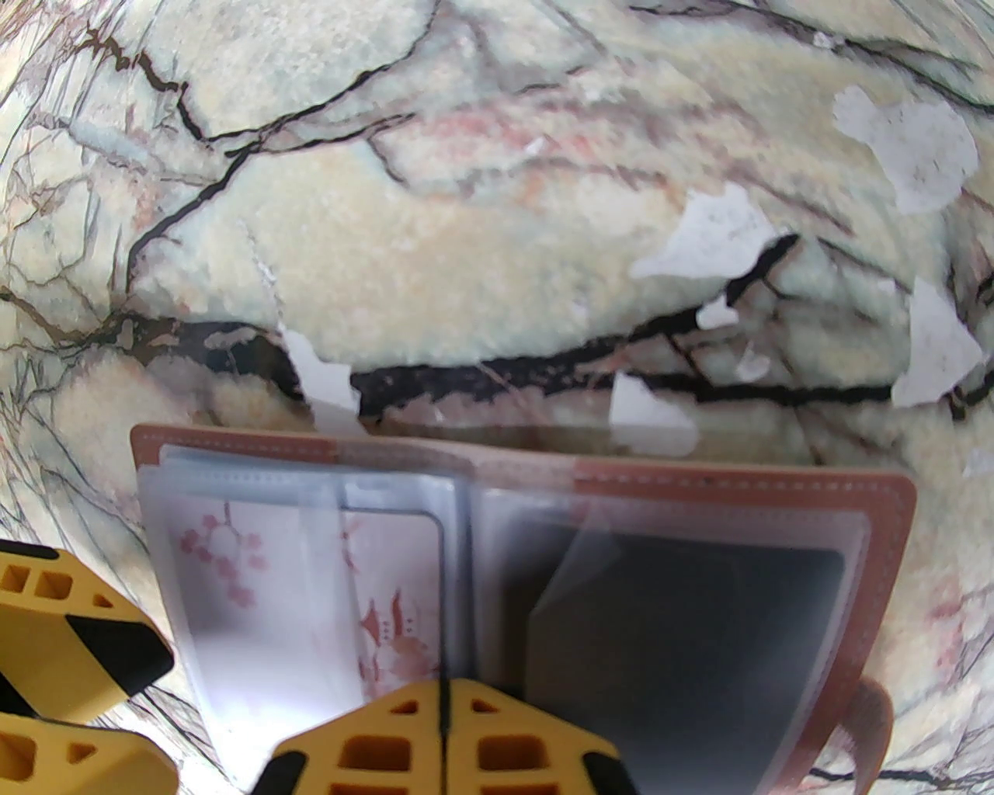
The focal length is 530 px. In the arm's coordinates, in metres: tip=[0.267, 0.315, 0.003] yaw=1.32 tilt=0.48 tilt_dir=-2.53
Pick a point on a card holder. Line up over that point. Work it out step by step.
Card holder: pixel (836, 528)
Spot straight below the gripper: (462, 662)
Error right in the image ≈ 0.062 m
Error up in the image ≈ 0.033 m
Image right, in the arm's axes = (cos(yaw), sin(yaw)) = (cos(1.32), sin(1.32)) = (0.248, 0.969)
Image up, in the arm's axes = (-sin(yaw), cos(yaw)) = (-0.969, 0.248)
Move = error right × image right + error up × image up = 0.062 × (0.248, 0.969) + 0.033 × (-0.969, 0.248) = (-0.017, 0.068) m
Goal = tip + move = (0.267, 0.315) + (-0.017, 0.068) = (0.250, 0.383) m
Distance to move = √((-0.017)² + 0.068²) = 0.070 m
Lined up already (within 0.02 m)? 0.070 ≥ 0.02, so no
